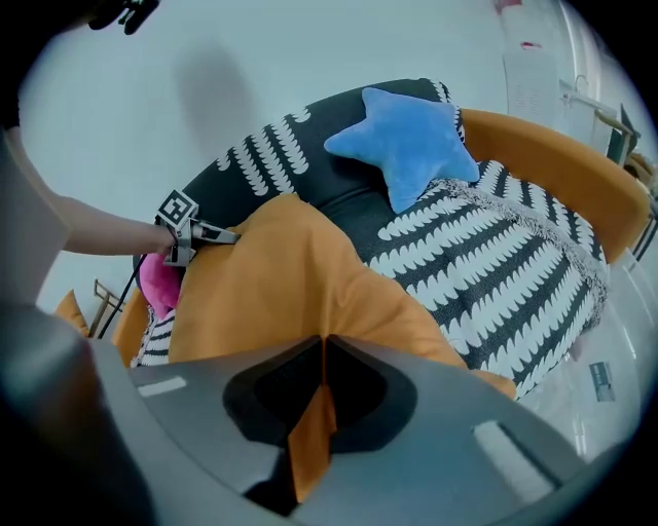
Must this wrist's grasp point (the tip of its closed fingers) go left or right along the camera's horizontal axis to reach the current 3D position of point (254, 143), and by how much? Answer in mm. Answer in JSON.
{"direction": "left", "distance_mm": 201}

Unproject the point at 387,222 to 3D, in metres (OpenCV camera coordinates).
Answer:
(0.115, -0.077, 0.295)

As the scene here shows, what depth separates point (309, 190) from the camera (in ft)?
1.385

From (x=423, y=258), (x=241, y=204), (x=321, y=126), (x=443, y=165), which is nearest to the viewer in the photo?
(x=423, y=258)

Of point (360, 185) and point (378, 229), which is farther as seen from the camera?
point (360, 185)

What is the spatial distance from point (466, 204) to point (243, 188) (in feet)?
1.839

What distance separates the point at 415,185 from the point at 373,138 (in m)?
0.131

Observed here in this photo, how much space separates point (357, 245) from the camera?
0.284 metres

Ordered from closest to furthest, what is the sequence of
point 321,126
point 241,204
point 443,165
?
1. point 443,165
2. point 321,126
3. point 241,204

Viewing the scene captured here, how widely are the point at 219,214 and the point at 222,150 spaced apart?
0.684 ft

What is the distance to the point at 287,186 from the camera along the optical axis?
0.412m

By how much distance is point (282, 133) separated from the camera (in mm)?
337

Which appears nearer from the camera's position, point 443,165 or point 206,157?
point 443,165

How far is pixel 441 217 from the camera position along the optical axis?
9.59 inches

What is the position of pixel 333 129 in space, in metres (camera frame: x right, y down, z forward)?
(0.011, -0.349, 0.342)

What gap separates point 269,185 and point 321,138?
7.63 inches

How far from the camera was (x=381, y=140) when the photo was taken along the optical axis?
257 millimetres

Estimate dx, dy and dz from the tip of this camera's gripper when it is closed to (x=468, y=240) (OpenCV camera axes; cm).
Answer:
(23.0, -8.5, 9.3)

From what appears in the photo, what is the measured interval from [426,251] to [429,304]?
0.086 metres

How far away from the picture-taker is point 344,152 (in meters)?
0.304

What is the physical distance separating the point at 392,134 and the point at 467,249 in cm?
25.1

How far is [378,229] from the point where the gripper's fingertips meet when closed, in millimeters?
237

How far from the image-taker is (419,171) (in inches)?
10.11

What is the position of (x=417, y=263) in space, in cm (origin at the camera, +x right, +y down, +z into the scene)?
(13.2, 0.4, 21.4)

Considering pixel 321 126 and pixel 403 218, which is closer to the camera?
pixel 403 218

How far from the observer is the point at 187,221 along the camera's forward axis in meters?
0.229
